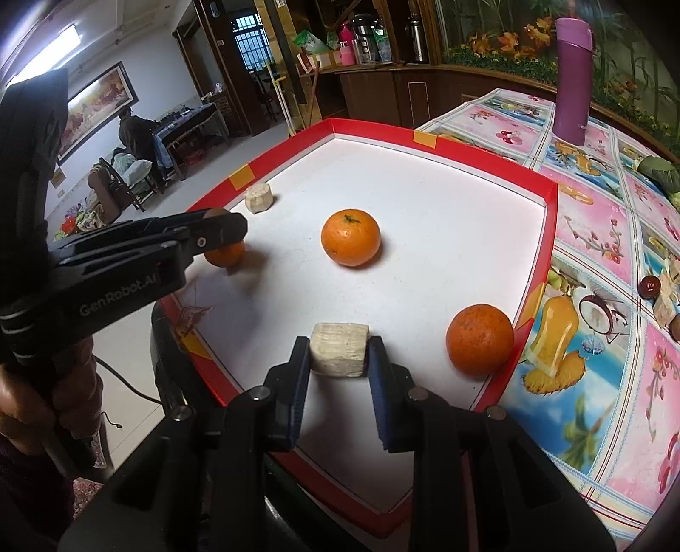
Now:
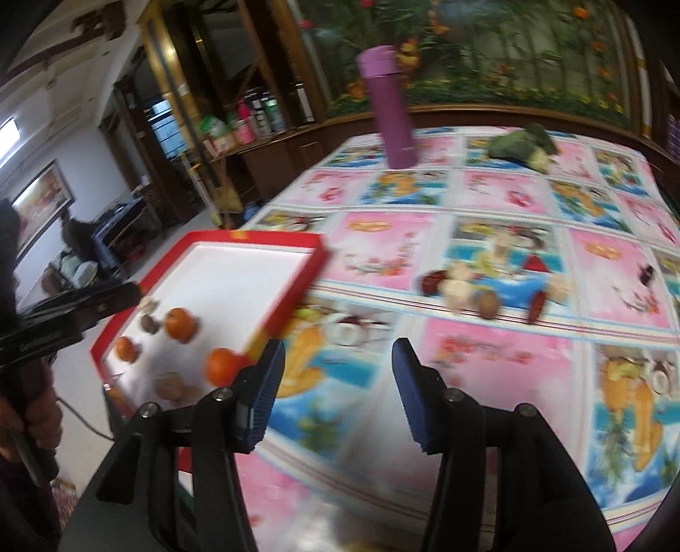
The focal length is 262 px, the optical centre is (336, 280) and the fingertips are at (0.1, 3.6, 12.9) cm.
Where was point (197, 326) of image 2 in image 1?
[382, 247]
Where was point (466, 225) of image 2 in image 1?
[648, 235]
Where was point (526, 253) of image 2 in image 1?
out of view
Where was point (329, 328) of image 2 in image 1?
[581, 304]
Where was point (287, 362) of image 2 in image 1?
[547, 341]
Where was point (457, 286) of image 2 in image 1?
[667, 300]
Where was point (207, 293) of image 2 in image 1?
[377, 201]
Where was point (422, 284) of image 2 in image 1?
[639, 283]
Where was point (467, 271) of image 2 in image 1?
[668, 287]
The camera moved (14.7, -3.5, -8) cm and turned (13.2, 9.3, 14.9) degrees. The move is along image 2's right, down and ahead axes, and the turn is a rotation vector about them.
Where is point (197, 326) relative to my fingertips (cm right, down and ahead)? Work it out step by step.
In image 1: (382, 247)
Lens distortion: too large to triangulate
Depth by eye ≈ 25.3 cm
Right of the camera ≈ -15.1 cm
Down from the camera ≈ 5.0 cm
Offset = (right, down, depth) - fingertips = (-15.1, 5.0, 25.3) - (0.1, 3.6, 12.9) = (-15.2, 1.4, 12.4) cm
Would closing now pinch that exact spot? no
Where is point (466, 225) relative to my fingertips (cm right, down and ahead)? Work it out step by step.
In image 1: (648, 235)
Lens distortion: too large to triangulate
Depth by eye ≈ 26.2 cm
Right of the camera ≈ 14.4 cm
Down from the camera ≈ -6.1 cm
Offset = (right, down, depth) - fingertips = (14.4, -6.1, 26.2) - (0.1, 3.6, 12.9) = (14.3, -9.7, 13.3) cm
Would closing now pinch that exact spot? no
